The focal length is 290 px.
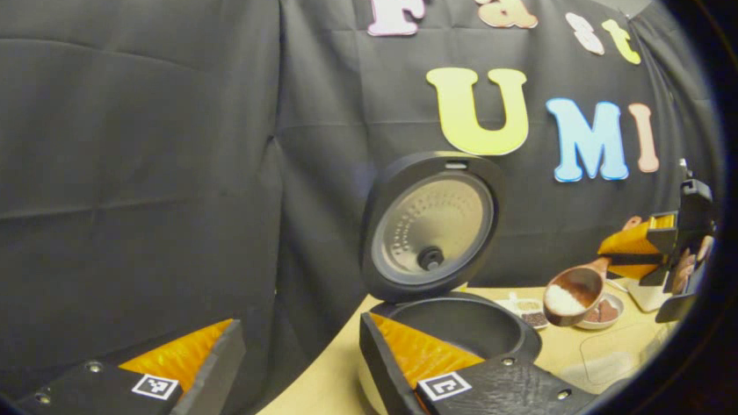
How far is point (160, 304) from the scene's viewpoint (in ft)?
1.66

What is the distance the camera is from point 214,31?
1.996 ft

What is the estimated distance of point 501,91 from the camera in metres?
0.81

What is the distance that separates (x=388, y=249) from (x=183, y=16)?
34.57 inches

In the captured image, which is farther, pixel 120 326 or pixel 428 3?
pixel 428 3

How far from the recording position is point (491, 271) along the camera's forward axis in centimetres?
89.4

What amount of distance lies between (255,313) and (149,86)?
2.741 feet

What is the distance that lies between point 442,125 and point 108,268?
3.328 ft

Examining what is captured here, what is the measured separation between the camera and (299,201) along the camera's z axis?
3.066 feet

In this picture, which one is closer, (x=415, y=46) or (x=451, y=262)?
(x=451, y=262)

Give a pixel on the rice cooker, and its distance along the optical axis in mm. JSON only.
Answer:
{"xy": [444, 318], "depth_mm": 428}

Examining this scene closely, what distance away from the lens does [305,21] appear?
0.88 metres

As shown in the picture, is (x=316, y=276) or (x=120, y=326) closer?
(x=120, y=326)

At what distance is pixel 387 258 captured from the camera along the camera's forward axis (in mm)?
443

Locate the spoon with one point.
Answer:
[563, 299]

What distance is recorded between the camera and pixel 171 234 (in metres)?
0.55

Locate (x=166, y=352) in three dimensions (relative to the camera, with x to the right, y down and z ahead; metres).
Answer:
(-0.086, 0.081, 0.088)

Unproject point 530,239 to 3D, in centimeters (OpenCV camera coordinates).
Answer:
(56.9, 13.9, 86.0)

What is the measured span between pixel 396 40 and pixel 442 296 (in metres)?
0.93
